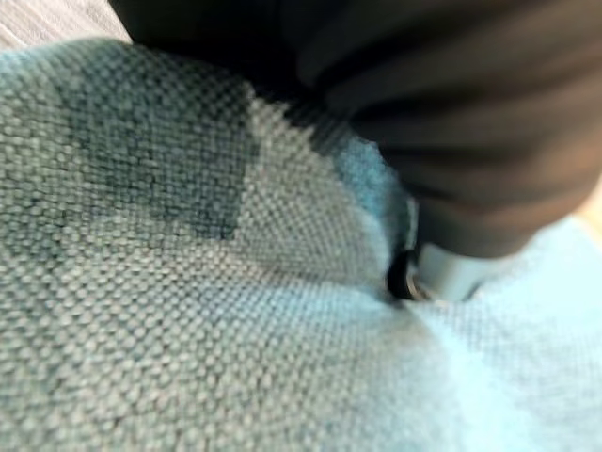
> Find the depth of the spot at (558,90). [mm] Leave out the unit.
44
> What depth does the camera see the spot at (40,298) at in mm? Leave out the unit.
62
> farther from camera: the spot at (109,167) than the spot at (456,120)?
yes
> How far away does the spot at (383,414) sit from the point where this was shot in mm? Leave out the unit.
78
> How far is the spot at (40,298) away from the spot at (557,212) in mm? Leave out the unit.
110
